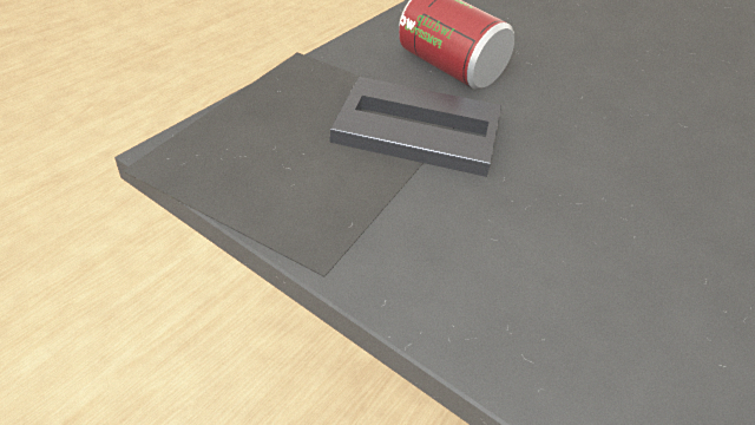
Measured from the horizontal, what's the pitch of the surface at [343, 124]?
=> 1 deg
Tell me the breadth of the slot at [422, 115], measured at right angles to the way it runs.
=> 1.1 inches
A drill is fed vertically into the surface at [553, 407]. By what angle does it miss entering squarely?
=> 0 deg
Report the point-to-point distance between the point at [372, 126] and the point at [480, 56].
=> 5.6 inches
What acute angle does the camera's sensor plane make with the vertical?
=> 44 deg
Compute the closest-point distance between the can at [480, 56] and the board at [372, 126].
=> 1.1 inches
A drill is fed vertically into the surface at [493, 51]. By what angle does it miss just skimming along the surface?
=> 0 deg
